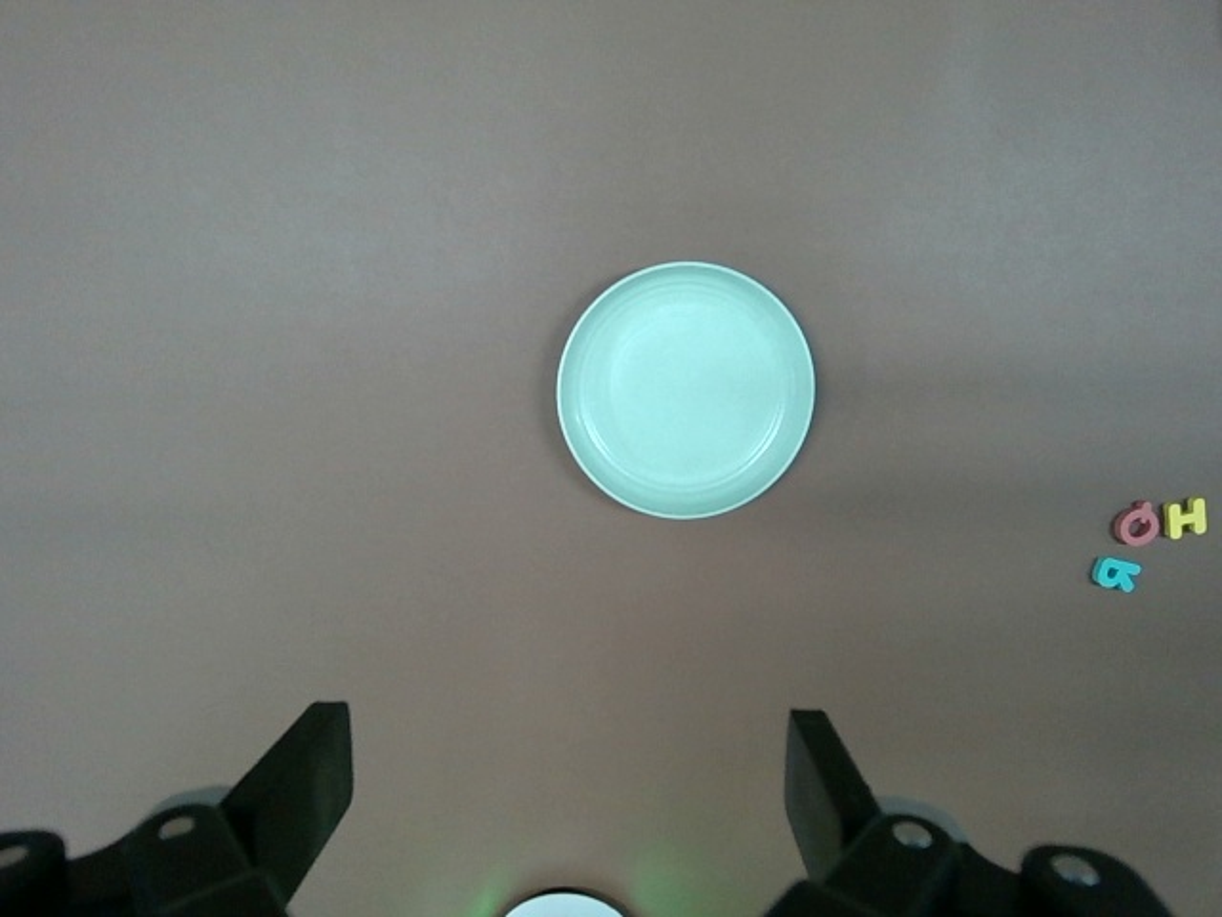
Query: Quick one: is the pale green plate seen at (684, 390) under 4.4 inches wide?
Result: no
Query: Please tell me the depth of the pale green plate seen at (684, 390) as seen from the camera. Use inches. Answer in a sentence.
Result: Relative to the camera, the pale green plate seen at (684, 390) sits at a depth of 23.3 inches.
